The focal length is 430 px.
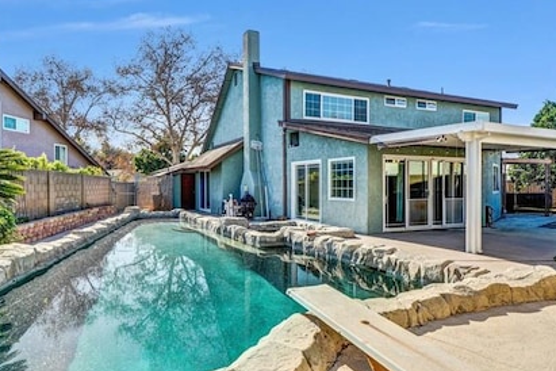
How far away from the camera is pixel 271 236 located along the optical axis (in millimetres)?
13073

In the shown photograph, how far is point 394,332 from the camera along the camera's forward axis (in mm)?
3693

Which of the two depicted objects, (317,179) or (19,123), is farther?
(19,123)

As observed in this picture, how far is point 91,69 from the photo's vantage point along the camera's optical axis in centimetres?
3028

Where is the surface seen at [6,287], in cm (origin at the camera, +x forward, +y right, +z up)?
(768, -513, -192)

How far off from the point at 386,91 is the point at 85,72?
22542mm

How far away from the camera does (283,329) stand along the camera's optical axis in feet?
13.8

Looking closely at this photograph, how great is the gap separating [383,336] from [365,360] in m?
0.45

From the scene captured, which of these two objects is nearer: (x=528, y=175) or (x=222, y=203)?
(x=222, y=203)

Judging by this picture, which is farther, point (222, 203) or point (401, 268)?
point (222, 203)

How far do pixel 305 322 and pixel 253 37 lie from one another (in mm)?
16169

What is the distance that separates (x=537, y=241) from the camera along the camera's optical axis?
36.8 feet

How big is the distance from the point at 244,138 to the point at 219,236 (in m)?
5.35

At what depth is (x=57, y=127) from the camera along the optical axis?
20.4 meters

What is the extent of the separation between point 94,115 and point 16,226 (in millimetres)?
22364

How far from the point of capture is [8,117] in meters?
17.0

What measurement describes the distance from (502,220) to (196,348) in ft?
52.8

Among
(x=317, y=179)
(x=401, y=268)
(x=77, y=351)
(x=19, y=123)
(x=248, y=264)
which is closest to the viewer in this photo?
(x=77, y=351)

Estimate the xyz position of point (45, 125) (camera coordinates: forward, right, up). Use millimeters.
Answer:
(19966, -11289, 2917)

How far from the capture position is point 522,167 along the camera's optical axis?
24439 millimetres

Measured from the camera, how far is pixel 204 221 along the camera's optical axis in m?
16.8

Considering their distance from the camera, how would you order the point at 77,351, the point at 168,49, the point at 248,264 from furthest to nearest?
the point at 168,49, the point at 248,264, the point at 77,351

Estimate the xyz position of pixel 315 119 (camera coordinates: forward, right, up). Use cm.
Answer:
(1701, 145, 259)
